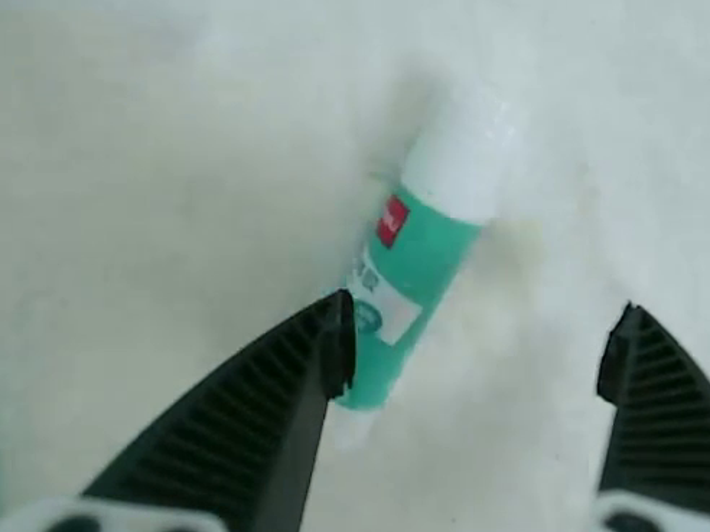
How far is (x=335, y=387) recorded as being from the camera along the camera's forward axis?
0.13m

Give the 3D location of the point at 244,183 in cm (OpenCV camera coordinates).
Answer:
(-2.5, -1.9, 14.8)

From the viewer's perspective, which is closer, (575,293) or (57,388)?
(575,293)

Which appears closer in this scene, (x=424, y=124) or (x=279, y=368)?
(x=279, y=368)

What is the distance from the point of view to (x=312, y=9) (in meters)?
0.13

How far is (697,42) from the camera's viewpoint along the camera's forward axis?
0.402ft

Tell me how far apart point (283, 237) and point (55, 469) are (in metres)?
0.10

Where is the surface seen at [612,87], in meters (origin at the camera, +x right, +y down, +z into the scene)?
(0.052, -0.036, 0.128)

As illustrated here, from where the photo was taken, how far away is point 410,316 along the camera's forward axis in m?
0.14

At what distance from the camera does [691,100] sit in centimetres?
12.6

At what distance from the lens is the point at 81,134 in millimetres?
150

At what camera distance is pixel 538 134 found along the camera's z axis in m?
0.13

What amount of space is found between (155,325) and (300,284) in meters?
0.04

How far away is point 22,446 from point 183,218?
0.08 meters

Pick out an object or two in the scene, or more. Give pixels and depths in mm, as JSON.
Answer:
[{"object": "glue stick", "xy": [424, 255], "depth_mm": 131}]

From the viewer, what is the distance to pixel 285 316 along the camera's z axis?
157 mm

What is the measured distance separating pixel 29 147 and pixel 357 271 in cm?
8.1

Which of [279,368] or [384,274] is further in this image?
[384,274]
